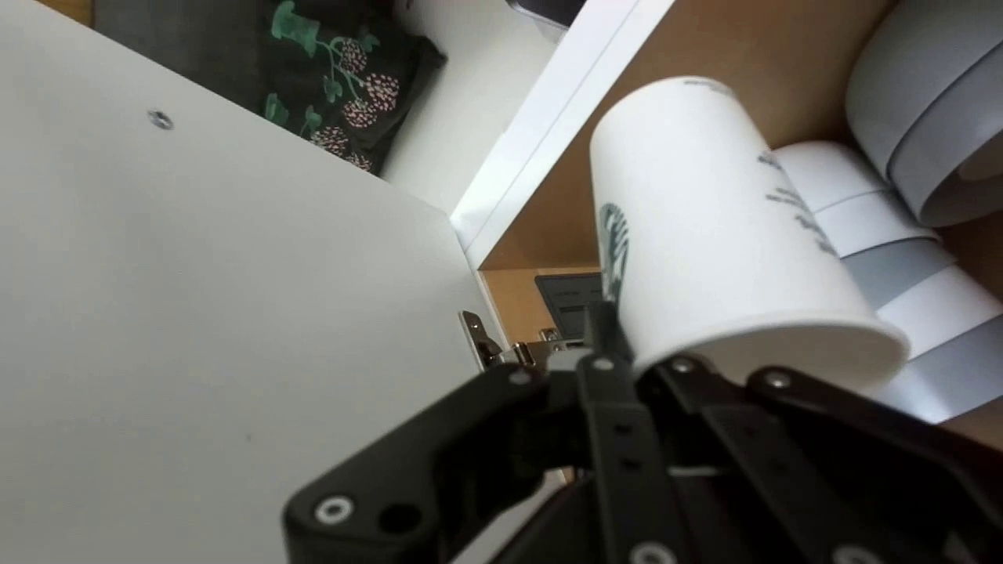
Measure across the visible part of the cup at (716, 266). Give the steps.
True size: about 6.0 cm
Edges: (623, 332), (806, 204)
Size in pixels = sqrt((806 - 623)^2 + (332 - 204)^2) = 223 px
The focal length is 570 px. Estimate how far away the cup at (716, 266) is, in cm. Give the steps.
Depth = focal length * true size / size in pixels = 570 * 6.0 / 223 = 15.3 cm
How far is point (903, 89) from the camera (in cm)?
32.3
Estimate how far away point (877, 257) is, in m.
0.349
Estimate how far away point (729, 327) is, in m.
0.124
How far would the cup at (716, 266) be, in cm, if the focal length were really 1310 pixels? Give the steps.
Depth = focal length * true size / size in pixels = 1310 * 6.0 / 223 = 35.2 cm
